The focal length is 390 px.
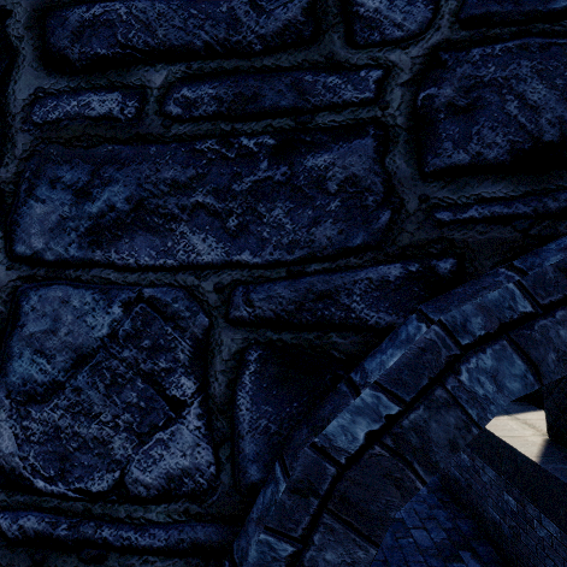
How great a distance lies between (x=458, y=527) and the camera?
6704 mm

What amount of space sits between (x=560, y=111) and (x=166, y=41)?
131 centimetres

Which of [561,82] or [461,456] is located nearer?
[561,82]

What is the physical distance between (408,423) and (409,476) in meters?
0.14

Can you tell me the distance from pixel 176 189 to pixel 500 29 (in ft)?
3.88

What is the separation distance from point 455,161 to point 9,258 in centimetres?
150

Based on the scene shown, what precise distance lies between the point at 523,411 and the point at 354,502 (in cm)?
704

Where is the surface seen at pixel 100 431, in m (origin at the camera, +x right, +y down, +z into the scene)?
(-0.58, 0.46, 1.22)

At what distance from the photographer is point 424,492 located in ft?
25.4

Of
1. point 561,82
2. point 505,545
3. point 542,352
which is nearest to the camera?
point 542,352

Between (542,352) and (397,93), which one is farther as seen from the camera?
(397,93)

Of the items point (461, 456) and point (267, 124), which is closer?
point (267, 124)

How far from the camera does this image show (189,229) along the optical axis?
48.5 inches

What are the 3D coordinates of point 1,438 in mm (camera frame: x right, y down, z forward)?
(-900, 489, 1225)

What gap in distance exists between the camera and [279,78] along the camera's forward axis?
124 cm

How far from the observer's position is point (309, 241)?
122 cm

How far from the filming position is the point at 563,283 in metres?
1.11

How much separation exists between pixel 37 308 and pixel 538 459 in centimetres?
575

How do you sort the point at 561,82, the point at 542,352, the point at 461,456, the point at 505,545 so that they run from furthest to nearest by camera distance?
the point at 461,456 → the point at 505,545 → the point at 561,82 → the point at 542,352

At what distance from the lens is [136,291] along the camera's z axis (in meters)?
1.23

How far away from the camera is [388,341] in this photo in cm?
118

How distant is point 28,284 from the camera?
123 cm

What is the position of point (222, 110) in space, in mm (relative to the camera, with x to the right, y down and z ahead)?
(-209, -587, 1238)
